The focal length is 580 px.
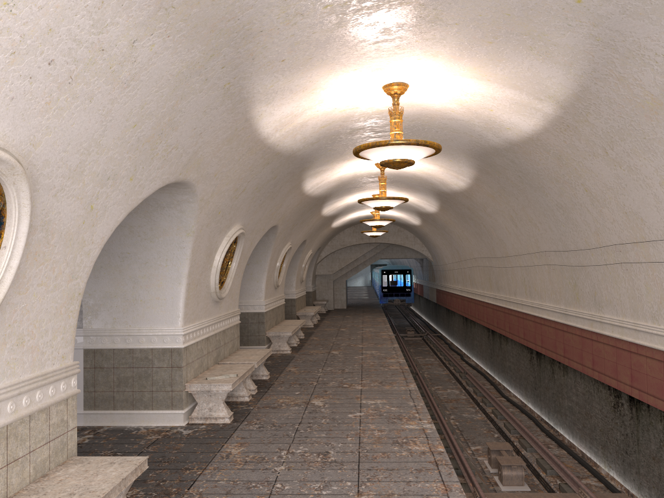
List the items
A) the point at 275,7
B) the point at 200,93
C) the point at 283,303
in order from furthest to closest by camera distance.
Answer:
the point at 283,303 > the point at 200,93 > the point at 275,7

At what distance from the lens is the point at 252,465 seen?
5.71 m

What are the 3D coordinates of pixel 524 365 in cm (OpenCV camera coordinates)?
(410, 248, 1224)

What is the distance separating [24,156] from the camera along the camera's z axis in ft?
10.9

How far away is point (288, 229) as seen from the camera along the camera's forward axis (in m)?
13.5

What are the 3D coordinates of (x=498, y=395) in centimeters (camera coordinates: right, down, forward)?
(379, 335, 1311)

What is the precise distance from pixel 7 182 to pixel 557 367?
9363 mm

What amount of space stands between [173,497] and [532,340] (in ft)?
27.3

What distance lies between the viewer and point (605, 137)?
576 centimetres

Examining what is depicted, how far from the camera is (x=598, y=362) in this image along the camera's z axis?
8098mm

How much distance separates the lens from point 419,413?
763 cm

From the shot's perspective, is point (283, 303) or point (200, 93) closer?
point (200, 93)

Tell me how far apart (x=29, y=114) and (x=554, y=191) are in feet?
22.2

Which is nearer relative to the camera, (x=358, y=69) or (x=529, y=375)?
(x=358, y=69)

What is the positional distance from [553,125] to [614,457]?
4.71 m

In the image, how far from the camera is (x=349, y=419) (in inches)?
291

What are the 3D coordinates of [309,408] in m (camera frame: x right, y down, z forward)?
(-0.31, 2.22, 8.02)

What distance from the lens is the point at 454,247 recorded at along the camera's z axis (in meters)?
18.4

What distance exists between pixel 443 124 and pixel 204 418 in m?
5.09

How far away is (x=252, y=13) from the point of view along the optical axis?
4030 mm

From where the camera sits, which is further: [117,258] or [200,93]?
[117,258]

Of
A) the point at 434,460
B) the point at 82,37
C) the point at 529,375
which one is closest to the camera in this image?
the point at 82,37

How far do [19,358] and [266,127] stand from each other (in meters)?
3.65
